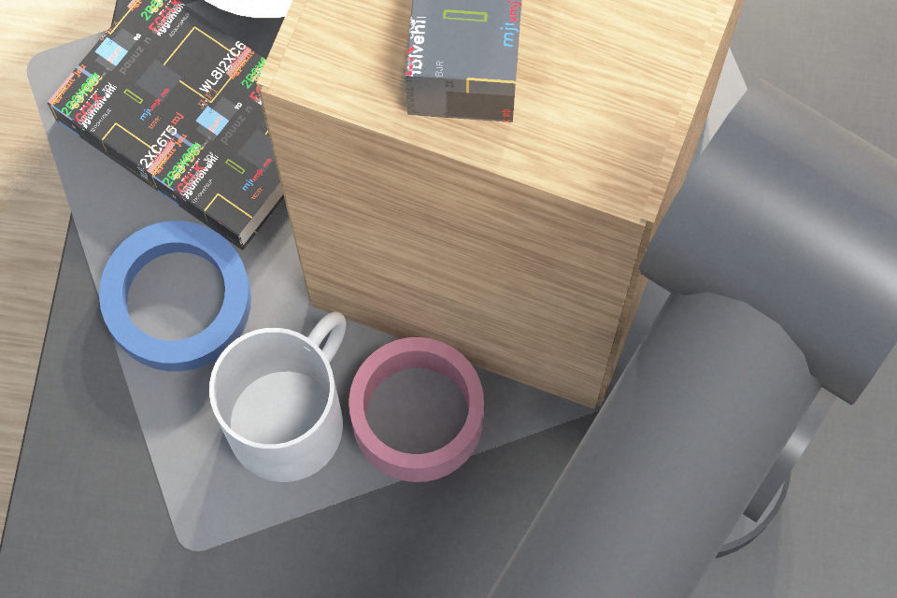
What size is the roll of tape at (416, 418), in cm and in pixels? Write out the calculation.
Actual size ≈ 10.3 cm
Opposite edges: (416, 337), (416, 481)
Size in the image = 481 - 337 = 144 px
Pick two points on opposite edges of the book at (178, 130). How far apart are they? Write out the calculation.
Actual size ≈ 12.9 cm
Opposite edges: (144, 180), (240, 42)
Size in the image = sqrt((240 - 144)^2 + (180 - 42)^2) = 168 px
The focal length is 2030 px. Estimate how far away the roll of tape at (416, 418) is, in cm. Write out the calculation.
Distance from the camera = focal length * actual size / size in the image = 2030 * 10.3 / 144 = 145.2 cm
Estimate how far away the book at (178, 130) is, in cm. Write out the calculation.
Distance from the camera = focal length * actual size / size in the image = 2030 * 12.9 / 168 = 155.9 cm
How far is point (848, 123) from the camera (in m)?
1.559
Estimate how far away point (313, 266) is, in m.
1.413
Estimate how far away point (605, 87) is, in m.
1.118
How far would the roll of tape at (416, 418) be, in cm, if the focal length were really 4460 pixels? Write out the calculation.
Distance from the camera = focal length * actual size / size in the image = 4460 * 10.3 / 144 = 319.0 cm
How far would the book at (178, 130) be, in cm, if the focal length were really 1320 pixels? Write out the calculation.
Distance from the camera = focal length * actual size / size in the image = 1320 * 12.9 / 168 = 101.4 cm
